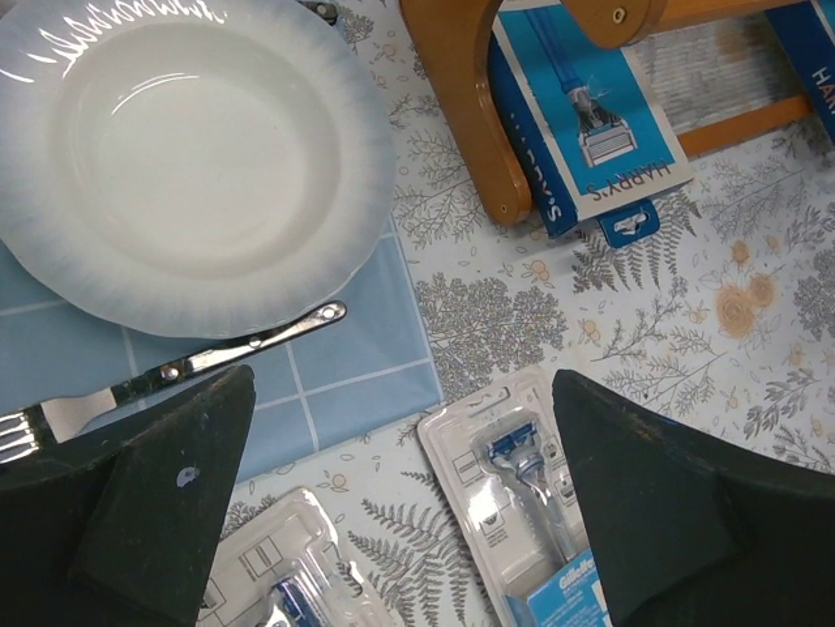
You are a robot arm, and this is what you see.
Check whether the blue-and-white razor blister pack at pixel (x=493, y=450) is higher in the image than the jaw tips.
no
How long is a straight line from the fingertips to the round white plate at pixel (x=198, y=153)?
approx 219 millimetres
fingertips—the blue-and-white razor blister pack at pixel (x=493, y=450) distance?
roughly 198 millimetres
